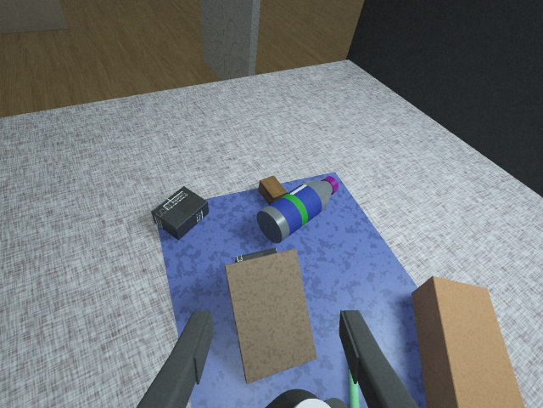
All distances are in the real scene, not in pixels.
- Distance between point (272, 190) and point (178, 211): 14.8 centimetres
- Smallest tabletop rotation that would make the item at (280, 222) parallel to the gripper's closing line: 43°
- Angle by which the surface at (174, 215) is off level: 0°
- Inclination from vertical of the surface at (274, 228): 1°
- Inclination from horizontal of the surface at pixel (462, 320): 0°
